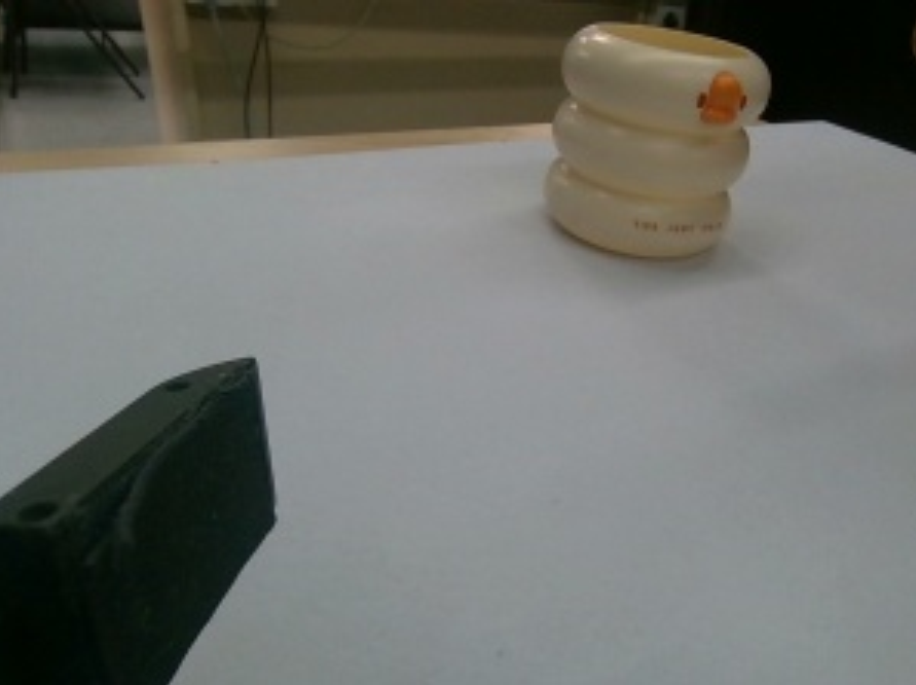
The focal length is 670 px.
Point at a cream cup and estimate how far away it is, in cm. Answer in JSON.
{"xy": [673, 81], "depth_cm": 29.6}
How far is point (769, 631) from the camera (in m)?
0.17
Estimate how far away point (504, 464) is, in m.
0.21
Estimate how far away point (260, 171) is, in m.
0.39
